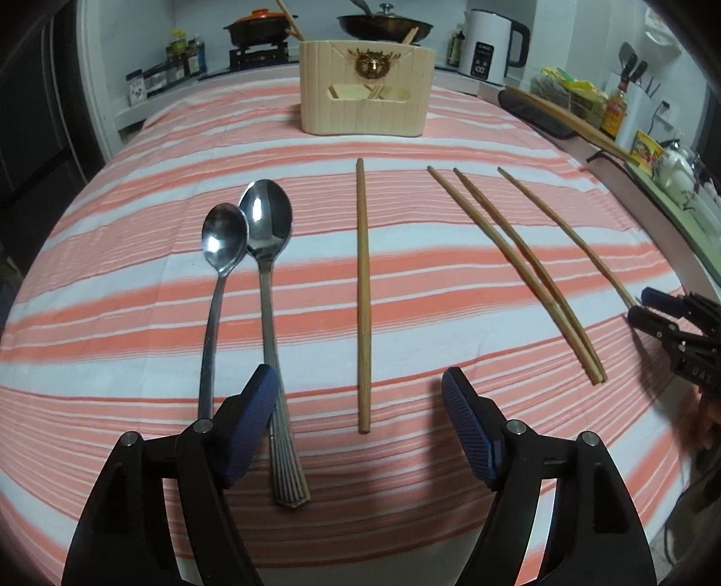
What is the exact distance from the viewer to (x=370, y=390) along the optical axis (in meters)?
0.122

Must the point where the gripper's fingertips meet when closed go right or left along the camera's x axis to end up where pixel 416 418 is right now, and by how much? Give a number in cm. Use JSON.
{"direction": "right", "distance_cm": 2.7}

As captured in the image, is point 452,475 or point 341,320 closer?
point 452,475

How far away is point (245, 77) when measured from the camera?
1.536ft

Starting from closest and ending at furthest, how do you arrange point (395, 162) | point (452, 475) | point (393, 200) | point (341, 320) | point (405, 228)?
1. point (452, 475)
2. point (341, 320)
3. point (405, 228)
4. point (393, 200)
5. point (395, 162)

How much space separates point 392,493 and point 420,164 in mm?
273

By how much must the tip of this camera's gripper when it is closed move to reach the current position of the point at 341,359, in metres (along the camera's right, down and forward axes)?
(-0.008, -0.005, 0.001)

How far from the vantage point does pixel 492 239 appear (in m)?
0.191

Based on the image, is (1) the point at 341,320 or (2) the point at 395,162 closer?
(1) the point at 341,320

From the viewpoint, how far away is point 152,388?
0.111m

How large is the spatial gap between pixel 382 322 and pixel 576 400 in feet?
0.411

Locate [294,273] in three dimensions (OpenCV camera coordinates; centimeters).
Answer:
(-3.7, -1.4, 16.2)

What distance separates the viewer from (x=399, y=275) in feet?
0.538

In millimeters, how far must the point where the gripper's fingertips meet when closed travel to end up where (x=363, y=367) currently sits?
4

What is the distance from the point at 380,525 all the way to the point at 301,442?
50 millimetres

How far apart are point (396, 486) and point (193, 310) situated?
140 mm

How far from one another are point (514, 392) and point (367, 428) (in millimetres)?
78

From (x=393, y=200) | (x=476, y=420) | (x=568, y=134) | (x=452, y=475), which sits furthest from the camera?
(x=568, y=134)

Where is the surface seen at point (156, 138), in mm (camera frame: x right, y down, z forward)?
(-366, -291, 344)

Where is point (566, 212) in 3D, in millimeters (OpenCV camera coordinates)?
(232, -96, 234)

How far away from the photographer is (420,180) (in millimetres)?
235

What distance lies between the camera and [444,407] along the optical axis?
0.385 feet

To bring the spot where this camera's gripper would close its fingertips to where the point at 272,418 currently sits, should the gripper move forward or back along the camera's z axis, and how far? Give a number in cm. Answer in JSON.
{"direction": "back", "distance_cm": 2.0}

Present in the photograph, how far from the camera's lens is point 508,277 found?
6.62 inches

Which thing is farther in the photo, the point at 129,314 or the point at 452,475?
the point at 129,314

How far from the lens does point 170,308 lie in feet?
0.465

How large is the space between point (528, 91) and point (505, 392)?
1023 mm
